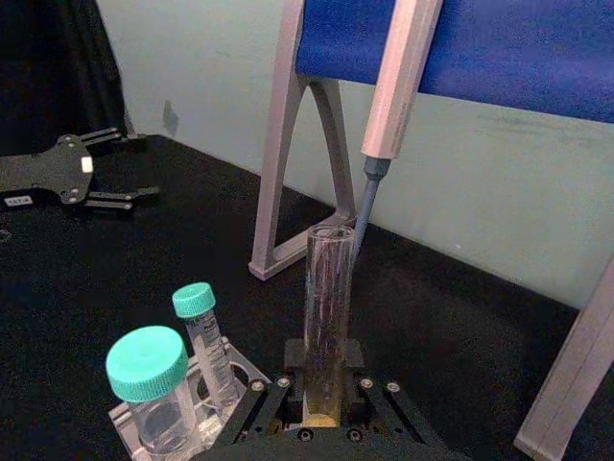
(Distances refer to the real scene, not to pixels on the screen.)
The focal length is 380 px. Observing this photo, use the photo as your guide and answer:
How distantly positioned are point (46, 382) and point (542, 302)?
0.450 metres

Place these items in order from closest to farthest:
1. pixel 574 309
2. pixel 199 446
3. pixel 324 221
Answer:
pixel 199 446, pixel 574 309, pixel 324 221

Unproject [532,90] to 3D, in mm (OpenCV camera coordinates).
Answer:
(129, -79, 212)

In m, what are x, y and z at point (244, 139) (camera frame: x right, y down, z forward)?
(-0.103, -0.155, 0.642)

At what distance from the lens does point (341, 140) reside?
41.6 centimetres

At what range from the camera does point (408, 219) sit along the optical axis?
461 millimetres

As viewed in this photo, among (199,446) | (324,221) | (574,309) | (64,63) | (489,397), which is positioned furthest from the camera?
(64,63)

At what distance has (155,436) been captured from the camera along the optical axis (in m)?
0.184

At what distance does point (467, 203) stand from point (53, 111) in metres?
0.919

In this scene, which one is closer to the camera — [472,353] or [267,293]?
[472,353]

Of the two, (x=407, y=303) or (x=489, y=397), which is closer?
(x=489, y=397)

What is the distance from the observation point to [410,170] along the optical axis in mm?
433

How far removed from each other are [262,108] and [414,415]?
0.528 meters

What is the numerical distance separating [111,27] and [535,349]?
954 millimetres

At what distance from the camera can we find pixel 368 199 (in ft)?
0.928

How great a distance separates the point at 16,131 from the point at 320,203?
739 millimetres

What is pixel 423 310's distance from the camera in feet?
1.188

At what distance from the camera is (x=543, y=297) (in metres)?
0.371

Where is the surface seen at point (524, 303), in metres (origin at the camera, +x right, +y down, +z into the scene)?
(0.214, 0.071, 0.365)

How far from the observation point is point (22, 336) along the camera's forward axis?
34.8 centimetres

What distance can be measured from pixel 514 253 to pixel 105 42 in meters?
0.915

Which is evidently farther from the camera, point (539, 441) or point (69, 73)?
point (69, 73)

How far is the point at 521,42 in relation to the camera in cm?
21.2
